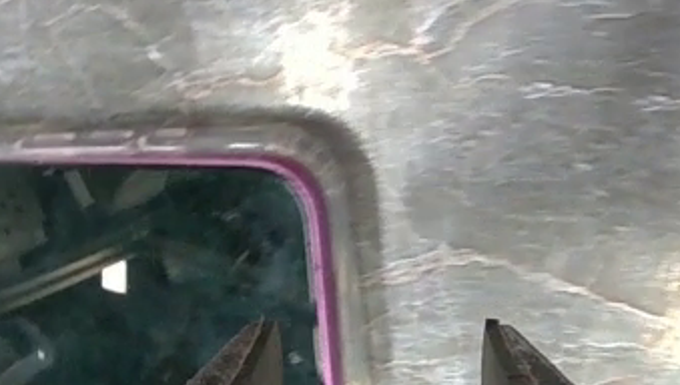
From the lens, the spot at 424,41 is about seven inches away.
The spot at 384,35 appears at a camera distance of seven inches.
Measured from the camera, the closer of the spot at 500,77 and the spot at 71,185 is the spot at 500,77.
The estimated distance from the spot at 384,35 to the spot at 500,77 is one inch.
The spot at 630,201 has a depth from the camera of seven inches.
The camera sees the spot at 652,143 at a depth of six inches.
In camera coordinates, the spot at 464,245 has a depth of seven inches.
